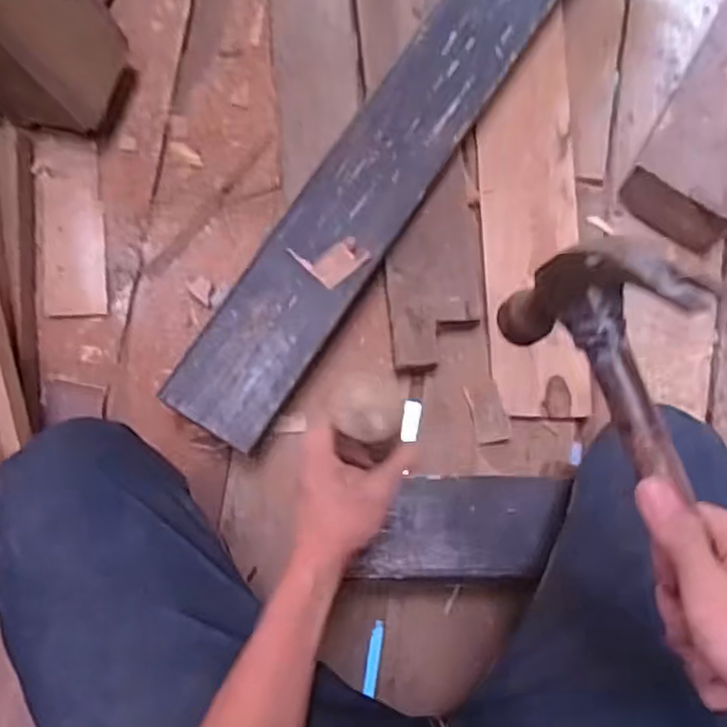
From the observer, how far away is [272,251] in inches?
29.62

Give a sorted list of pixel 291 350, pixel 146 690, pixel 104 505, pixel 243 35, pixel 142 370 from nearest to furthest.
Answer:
pixel 146 690, pixel 104 505, pixel 291 350, pixel 142 370, pixel 243 35

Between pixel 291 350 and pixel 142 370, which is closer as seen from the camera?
pixel 291 350

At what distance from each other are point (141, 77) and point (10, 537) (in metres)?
0.575

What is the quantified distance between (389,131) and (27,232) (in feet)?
1.253

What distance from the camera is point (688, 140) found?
31.65 inches

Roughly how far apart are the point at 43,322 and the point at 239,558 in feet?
1.026

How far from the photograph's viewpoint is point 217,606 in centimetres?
47.8

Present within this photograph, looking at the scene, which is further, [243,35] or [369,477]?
[243,35]

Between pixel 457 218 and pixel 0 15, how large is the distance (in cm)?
45.3

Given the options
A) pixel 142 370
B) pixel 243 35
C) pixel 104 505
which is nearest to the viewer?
pixel 104 505

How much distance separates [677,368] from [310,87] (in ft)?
1.654

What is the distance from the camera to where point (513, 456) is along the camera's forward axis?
78.6 centimetres

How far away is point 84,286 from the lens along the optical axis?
804 mm

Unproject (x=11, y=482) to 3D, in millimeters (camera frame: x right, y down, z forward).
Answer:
(-235, 83, 500)

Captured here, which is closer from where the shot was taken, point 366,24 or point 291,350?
point 291,350

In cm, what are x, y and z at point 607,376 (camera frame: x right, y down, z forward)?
(11.4, 0.7, 33.7)

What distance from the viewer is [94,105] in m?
0.818

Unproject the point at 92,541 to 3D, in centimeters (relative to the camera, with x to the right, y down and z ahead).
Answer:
(-17.4, 11.8, 47.1)

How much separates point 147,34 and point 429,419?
1.712ft

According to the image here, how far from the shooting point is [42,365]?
2.557 feet

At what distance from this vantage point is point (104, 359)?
0.799 metres

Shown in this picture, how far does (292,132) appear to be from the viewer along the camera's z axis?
0.837 metres
